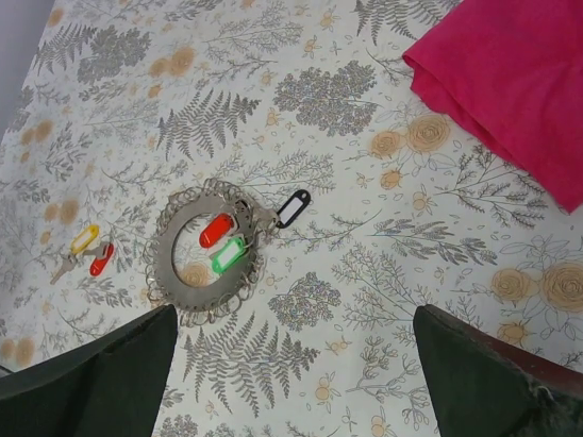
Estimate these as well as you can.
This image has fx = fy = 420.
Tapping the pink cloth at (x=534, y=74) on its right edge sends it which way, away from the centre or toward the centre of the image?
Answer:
toward the centre
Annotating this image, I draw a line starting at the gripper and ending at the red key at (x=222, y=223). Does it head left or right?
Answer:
left
